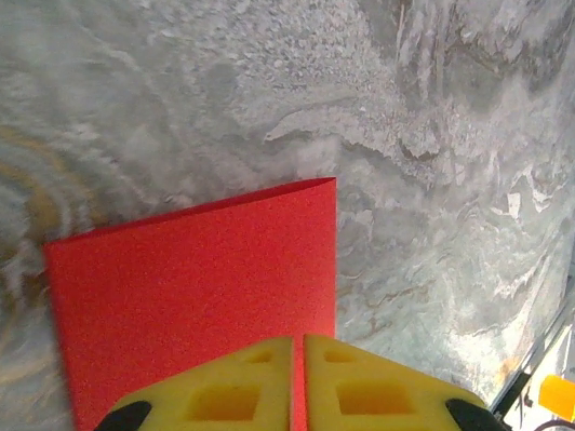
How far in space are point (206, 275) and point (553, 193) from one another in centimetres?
39.3

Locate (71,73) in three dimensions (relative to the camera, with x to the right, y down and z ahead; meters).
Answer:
(-0.048, -0.032, 0.093)

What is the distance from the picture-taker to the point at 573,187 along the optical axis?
452 mm

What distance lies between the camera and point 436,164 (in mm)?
221

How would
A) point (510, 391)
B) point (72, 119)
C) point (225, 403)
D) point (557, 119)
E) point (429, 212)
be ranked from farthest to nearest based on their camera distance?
point (510, 391)
point (557, 119)
point (429, 212)
point (72, 119)
point (225, 403)

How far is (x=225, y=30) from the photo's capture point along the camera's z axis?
0.12 m

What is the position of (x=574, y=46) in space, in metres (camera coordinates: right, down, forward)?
(0.245, -0.144, 0.351)

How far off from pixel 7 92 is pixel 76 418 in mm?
82

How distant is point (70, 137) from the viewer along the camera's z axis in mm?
96

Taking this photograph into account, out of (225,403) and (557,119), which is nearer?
(225,403)

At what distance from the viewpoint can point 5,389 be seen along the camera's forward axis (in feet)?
0.33

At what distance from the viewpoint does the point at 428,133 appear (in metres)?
0.21

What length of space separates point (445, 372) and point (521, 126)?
0.18 m

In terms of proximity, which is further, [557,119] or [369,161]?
[557,119]

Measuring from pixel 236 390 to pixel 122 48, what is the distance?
81 mm

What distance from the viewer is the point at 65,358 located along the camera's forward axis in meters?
0.11

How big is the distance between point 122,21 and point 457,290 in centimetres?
25.5

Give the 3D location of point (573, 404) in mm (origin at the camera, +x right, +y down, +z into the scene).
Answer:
(344, 227, 510)

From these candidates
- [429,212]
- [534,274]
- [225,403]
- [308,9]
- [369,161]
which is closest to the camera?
[225,403]

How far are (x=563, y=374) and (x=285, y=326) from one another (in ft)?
2.24

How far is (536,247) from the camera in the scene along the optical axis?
1.299 ft

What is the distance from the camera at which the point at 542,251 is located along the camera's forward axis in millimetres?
415

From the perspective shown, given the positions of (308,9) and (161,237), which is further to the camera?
(308,9)
